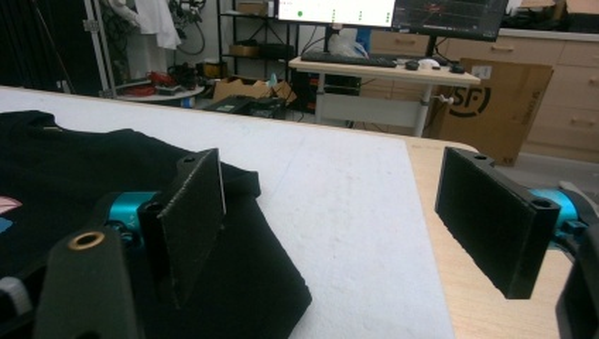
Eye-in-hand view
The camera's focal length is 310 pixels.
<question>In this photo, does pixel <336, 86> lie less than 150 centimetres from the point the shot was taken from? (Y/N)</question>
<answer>N</answer>
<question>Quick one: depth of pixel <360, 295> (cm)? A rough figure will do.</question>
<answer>17</answer>
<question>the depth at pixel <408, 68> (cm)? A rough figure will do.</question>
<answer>135</answer>
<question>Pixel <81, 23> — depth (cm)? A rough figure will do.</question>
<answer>183</answer>
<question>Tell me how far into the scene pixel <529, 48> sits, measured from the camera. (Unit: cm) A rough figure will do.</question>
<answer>200</answer>
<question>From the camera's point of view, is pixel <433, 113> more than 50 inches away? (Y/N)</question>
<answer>Y</answer>
